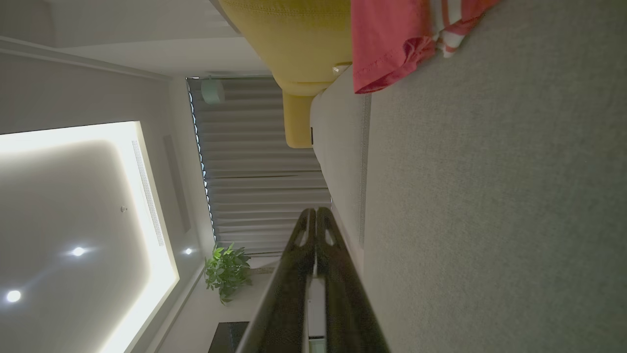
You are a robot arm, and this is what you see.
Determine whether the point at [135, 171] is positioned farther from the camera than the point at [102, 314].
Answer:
Yes.
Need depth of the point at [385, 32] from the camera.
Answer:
Around 0.7 feet.
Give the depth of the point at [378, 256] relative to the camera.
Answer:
Around 1.1 feet.
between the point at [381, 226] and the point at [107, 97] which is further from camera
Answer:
The point at [107, 97].
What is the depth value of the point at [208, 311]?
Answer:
Around 10.4 feet.
